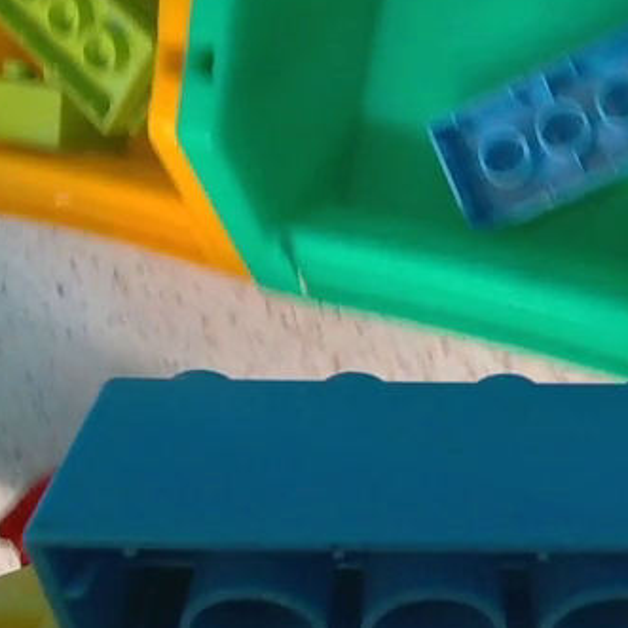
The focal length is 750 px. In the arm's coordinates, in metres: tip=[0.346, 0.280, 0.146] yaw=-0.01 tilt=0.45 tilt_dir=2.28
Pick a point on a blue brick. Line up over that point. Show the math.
Blue brick: at (435, 535)
Spot straight below the gripper: (431, 573)
Offset right in the image ≈ 0.011 m
Offset up in the image ≈ 0.020 m
Image right, in the arm's axes = (cos(yaw), sin(yaw)) = (cos(-0.01), sin(-0.01)) = (1.000, -0.010)
Image up, in the arm's axes = (-sin(yaw), cos(yaw)) = (0.010, 1.000)
Move = offset right × image right + offset up × image up = 0.011 × (1.000, -0.010) + 0.020 × (0.010, 1.000) = (0.011, 0.020) m
New position = tip + move = (0.346, 0.280) + (0.011, 0.020) = (0.357, 0.300) m
Length of the move = √(0.011² + 0.020²) = 0.023 m
Lined up already (within 0.02 m)? 0.023 ≥ 0.02, so no
